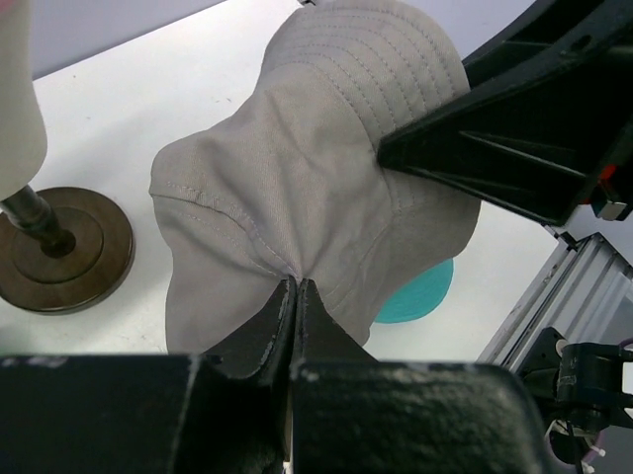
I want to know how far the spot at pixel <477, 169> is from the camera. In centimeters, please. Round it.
16 cm
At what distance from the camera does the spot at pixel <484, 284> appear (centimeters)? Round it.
58 cm
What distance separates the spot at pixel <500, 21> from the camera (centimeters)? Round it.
57 cm
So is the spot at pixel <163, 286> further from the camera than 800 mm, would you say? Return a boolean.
false
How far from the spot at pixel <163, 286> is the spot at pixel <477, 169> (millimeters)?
407 mm
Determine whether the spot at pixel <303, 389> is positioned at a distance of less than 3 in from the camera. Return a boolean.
true
